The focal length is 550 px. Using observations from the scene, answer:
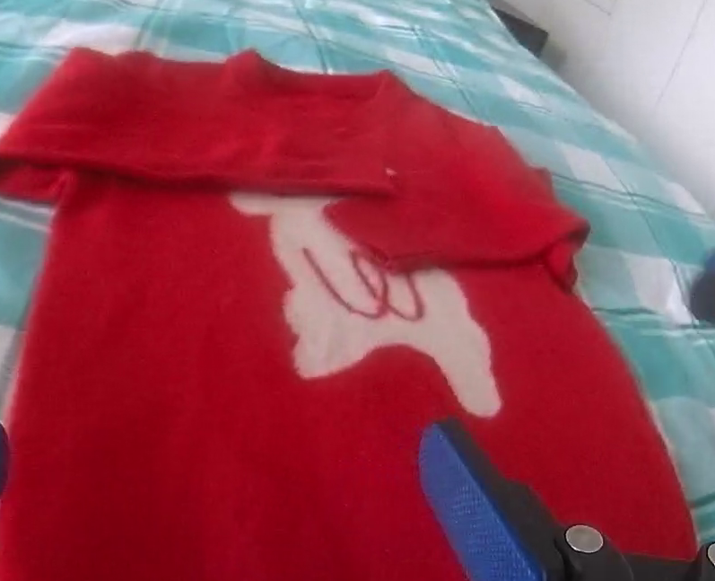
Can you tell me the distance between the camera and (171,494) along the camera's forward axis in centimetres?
17.2

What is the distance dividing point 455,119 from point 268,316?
1.027ft

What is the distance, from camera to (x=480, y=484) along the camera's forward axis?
93mm

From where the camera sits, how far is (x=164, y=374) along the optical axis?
207 millimetres

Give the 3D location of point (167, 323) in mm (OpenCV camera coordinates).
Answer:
(-80, 14, 226)

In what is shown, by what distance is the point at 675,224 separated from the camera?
54.8cm

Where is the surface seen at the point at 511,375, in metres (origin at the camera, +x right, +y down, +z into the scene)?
(0.082, 0.044, 0.283)

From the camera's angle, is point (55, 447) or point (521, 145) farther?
point (521, 145)

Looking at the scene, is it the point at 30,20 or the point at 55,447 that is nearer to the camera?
the point at 55,447

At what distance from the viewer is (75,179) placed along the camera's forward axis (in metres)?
0.264

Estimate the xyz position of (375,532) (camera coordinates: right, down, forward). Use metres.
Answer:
(0.010, 0.087, 0.190)

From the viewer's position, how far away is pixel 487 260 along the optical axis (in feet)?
1.168

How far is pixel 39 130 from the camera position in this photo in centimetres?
26.8

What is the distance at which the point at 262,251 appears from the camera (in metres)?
0.282

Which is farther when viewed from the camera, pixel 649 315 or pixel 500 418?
pixel 649 315

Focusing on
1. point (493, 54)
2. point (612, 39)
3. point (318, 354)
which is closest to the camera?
point (318, 354)

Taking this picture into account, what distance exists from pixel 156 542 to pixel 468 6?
1.280 m

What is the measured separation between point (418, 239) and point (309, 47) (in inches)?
11.32

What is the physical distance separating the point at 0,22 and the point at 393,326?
0.406 metres

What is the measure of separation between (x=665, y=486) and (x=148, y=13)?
1.888 feet

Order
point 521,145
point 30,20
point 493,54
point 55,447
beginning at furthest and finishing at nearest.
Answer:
point 493,54 → point 521,145 → point 30,20 → point 55,447

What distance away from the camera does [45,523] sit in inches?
5.69

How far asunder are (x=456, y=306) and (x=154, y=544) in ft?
0.672
